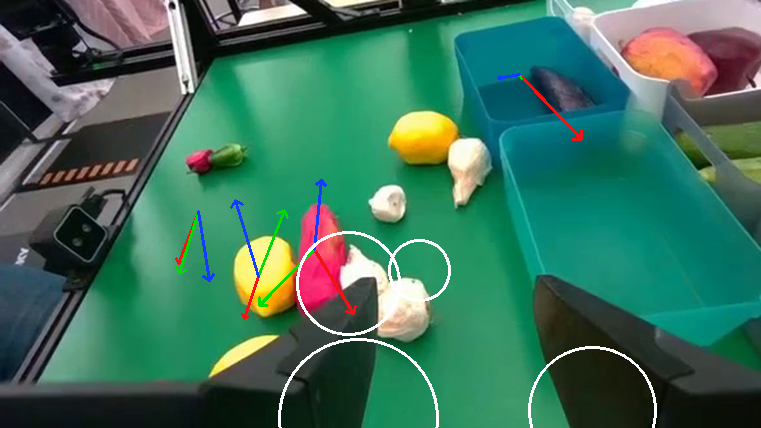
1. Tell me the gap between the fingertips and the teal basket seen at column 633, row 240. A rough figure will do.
11 in
